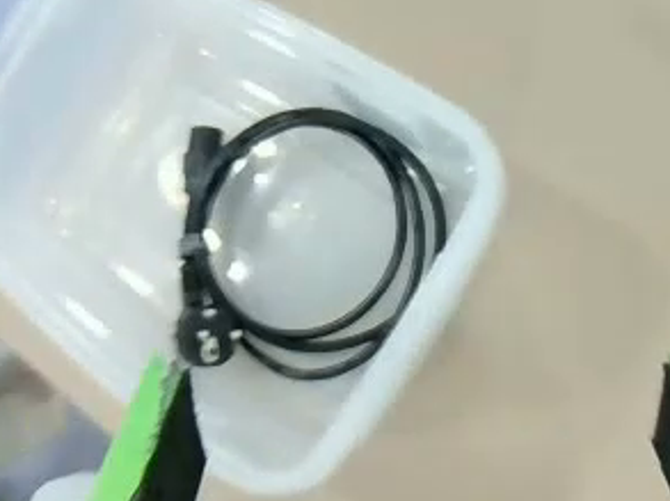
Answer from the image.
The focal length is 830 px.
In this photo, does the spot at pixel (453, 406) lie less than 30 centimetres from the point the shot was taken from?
no
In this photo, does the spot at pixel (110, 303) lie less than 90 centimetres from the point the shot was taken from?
yes
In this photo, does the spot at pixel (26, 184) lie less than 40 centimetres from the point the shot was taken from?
no
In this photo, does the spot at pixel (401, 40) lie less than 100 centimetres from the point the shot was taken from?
yes
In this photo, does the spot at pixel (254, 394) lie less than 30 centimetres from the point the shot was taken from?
no
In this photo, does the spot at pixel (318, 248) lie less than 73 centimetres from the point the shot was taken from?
yes
